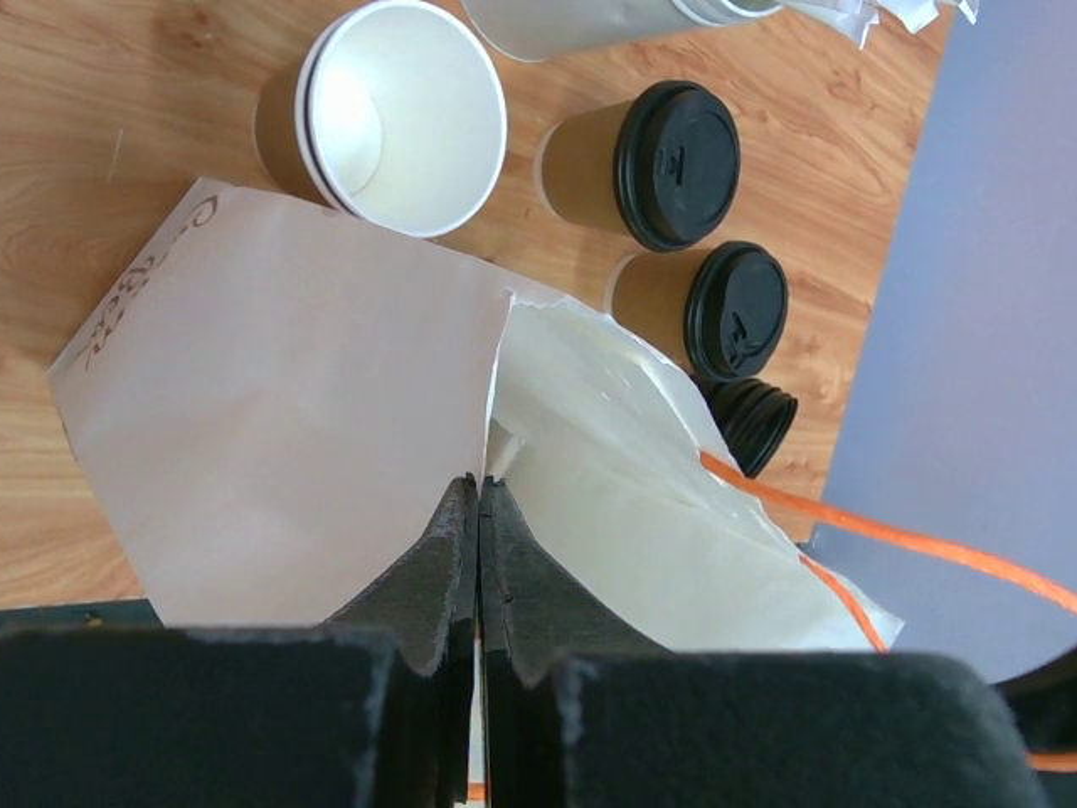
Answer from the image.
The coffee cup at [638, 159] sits 373 mm from the camera.
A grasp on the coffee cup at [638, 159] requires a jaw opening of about 111 mm.
